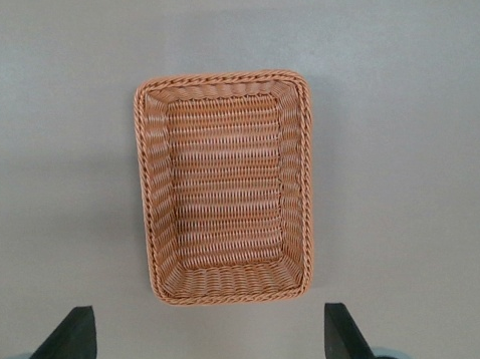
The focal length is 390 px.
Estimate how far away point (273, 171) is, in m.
0.614
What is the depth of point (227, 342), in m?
0.669
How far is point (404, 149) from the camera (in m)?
0.608
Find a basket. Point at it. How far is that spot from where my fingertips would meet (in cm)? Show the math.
Where the fingertips would meet: pixel (210, 311), depth ≈ 16.4 cm
Basket: pixel (224, 137), depth ≈ 60.5 cm
Forward = object depth - fingertip depth = 60.5 - 16.4 = 44.1 cm
Right of the fingertips ≈ -0.8 cm
Down from the fingertips ≈ -11.0 cm
Distance = sqrt(forward^2 + right^2 + down^2) = sqrt(44.1^2 + (-0.8)^2 + (-11.0)^2) = 45.5 cm
